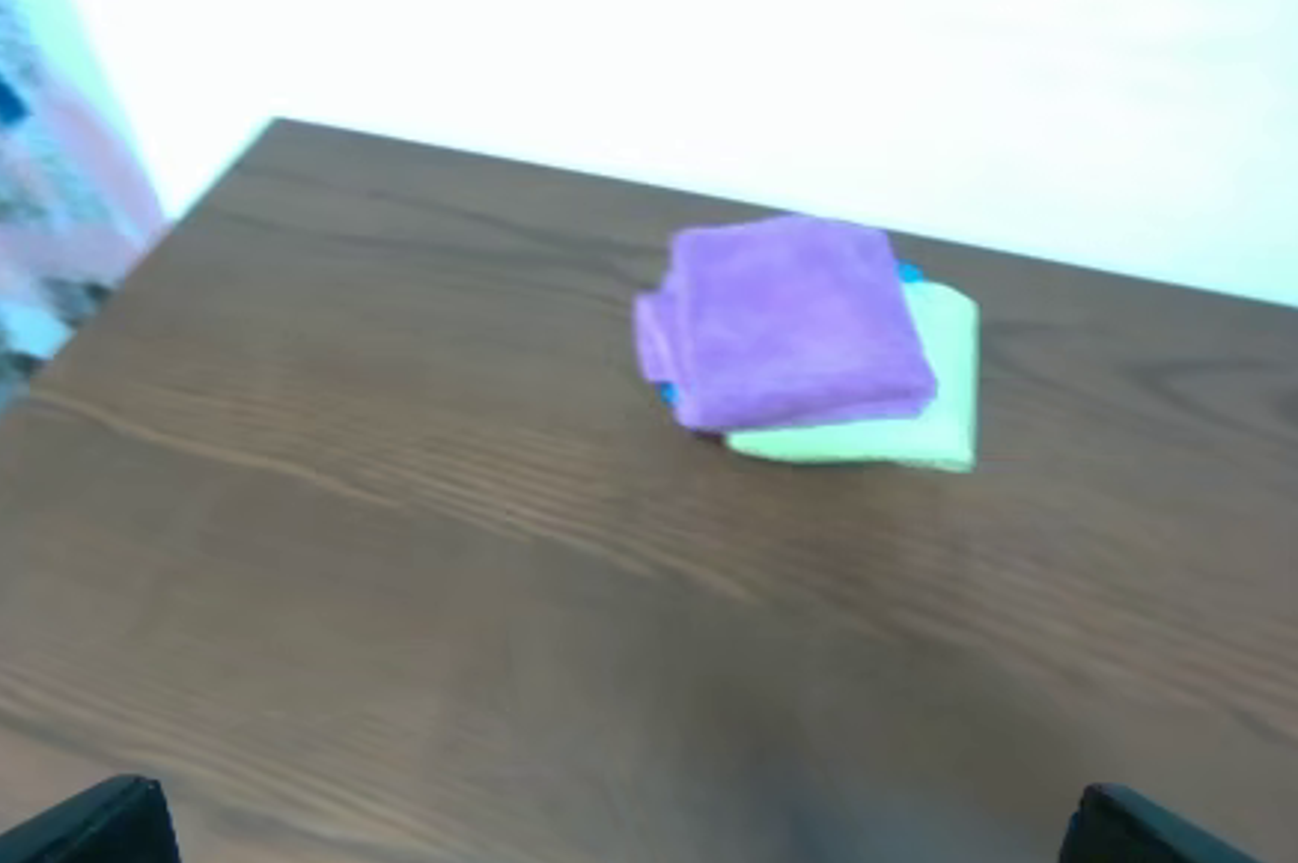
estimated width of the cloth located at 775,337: 155 mm
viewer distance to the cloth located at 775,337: 564 mm
